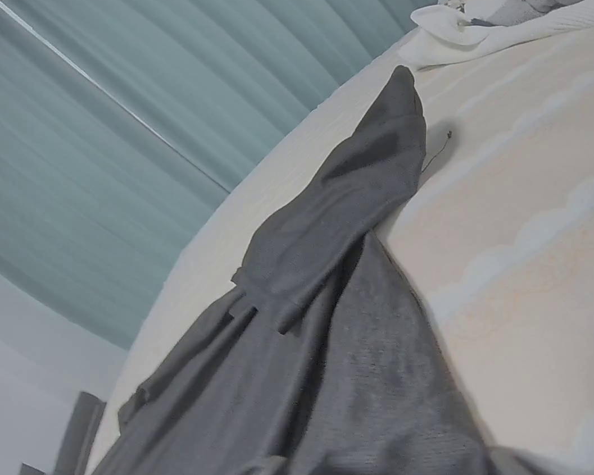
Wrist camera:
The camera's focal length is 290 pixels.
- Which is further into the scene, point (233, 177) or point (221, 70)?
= point (233, 177)
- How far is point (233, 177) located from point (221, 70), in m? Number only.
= 0.54
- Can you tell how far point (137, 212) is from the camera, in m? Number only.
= 1.72
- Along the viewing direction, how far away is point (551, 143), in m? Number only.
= 0.12
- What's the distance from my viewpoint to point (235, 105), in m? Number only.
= 1.47
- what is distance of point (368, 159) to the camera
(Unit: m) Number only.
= 0.23
